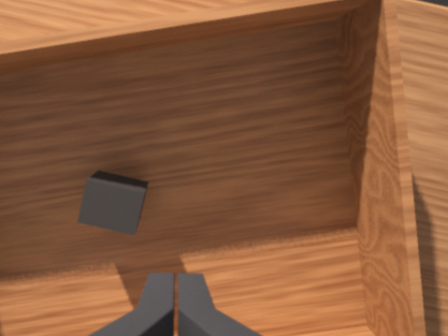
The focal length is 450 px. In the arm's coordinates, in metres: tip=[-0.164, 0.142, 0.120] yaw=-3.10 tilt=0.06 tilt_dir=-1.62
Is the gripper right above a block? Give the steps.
Block: at (113, 202)
Going straight down, the gripper lands at: (174, 198)
Offset right in the picture: about -0.034 m
Offset up in the picture: about 0.005 m
Picture right, in the arm's axes = (cos(yaw), sin(yaw)) = (cos(-3.10), sin(-3.10)) = (-0.999, -0.042)
Picture up, in the arm's axes = (-sin(yaw), cos(yaw)) = (0.042, -0.999)
Move = offset right * picture right + offset up * picture up = -0.034 * (-0.999, -0.042) + 0.005 * (0.042, -0.999) = (0.034, -0.004) m
New position = tip + move = (-0.164, 0.142) + (0.034, -0.004) = (-0.130, 0.138) m
Length of the move = sqrt(0.034^2 + (-0.004)^2) = 0.034 m
Lined up (within 0.02 m)? 0.034 >= 0.02, so no
